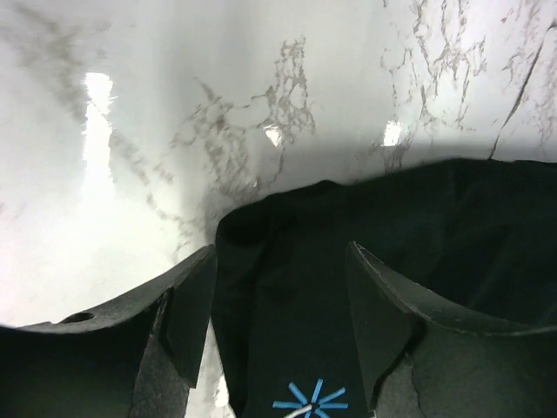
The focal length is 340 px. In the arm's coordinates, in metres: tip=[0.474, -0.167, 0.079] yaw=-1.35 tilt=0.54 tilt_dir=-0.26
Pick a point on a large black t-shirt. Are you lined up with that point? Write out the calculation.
Large black t-shirt: pixel (428, 219)
Spot straight below the gripper: (258, 212)
Offset right in the image ≈ 0.103 m
Offset up in the image ≈ -0.012 m
Image right, in the arm's axes = (cos(yaw), sin(yaw)) = (cos(-1.35), sin(-1.35)) = (0.219, -0.976)
Image up, in the arm's axes = (-sin(yaw), cos(yaw)) = (0.976, 0.219)
Move = offset right × image right + offset up × image up = 0.103 × (0.219, -0.976) + (-0.012) × (0.976, 0.219) = (0.011, -0.103) m
New position = tip + move = (0.474, -0.167) + (0.011, -0.103) = (0.485, -0.270) m
Length of the move = √(0.011² + (-0.103)²) = 0.104 m
Lined up (within 0.02 m)? 0.104 ≥ 0.02, so no
